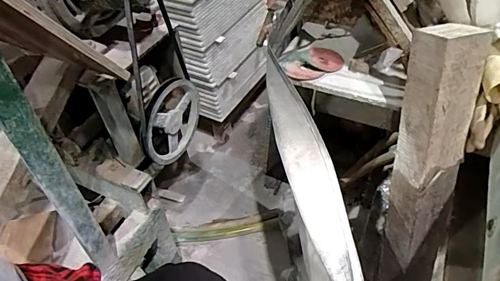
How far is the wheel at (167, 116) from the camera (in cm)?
92.3
